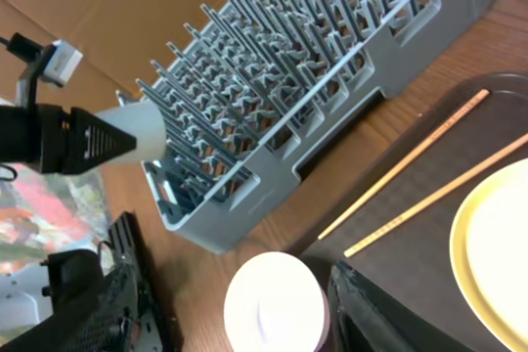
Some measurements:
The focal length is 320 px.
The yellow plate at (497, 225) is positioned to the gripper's right.
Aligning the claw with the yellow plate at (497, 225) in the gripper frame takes 0.241 meters to the right and 0.086 meters down.
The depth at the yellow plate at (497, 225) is 0.280 meters.
